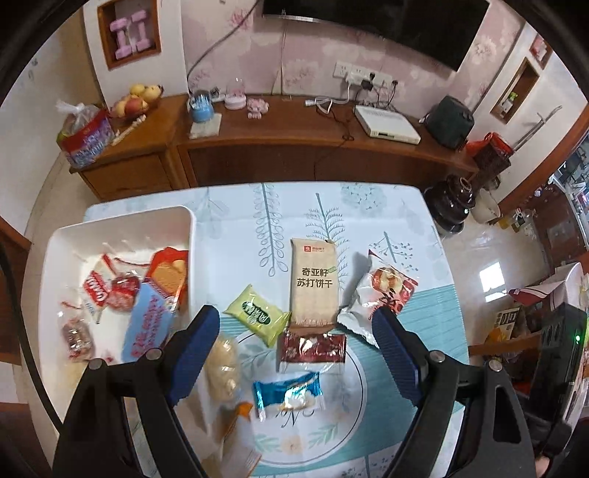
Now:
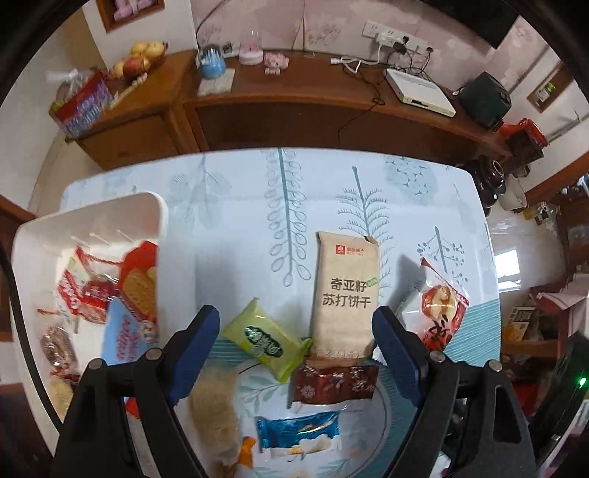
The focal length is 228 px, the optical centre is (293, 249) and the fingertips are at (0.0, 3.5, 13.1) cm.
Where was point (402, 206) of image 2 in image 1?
[355, 218]
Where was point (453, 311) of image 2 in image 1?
[399, 286]
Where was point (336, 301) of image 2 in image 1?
[306, 283]
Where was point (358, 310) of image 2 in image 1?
[323, 289]
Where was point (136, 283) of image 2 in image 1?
[164, 271]
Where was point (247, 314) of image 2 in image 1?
[243, 295]
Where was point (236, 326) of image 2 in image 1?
[236, 304]
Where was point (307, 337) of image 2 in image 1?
[288, 311]
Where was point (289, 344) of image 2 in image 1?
[274, 315]
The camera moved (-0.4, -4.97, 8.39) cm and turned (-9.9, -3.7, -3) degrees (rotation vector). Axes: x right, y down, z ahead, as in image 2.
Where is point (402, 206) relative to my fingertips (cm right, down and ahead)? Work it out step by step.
Match in image 1: (355, 218)
Lens distortion: too large to triangulate
Estimated depth ≈ 23.2 cm
Right of the camera ≈ 12.3 cm
Down from the camera ≈ -4.8 cm
Offset = (right, down, depth) − fingertips = (12.3, -4.8, 23.2) − (0.0, 3.5, 13.1) = (12.3, -8.3, 10.1) cm
Would the fingertips close on that exact spot? no
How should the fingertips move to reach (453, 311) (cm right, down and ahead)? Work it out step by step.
Match in image 1: (399, 286)
Lens distortion: too large to triangulate
Estimated depth ≈ 16.7 cm
Right of the camera ≈ 14.9 cm
Down from the camera ≈ 5.8 cm
Offset = (right, down, depth) − fingertips = (14.9, 5.8, 16.7) − (0.0, 3.5, 13.1) = (14.9, 2.3, 3.6) cm
Would the fingertips close on that exact spot? no
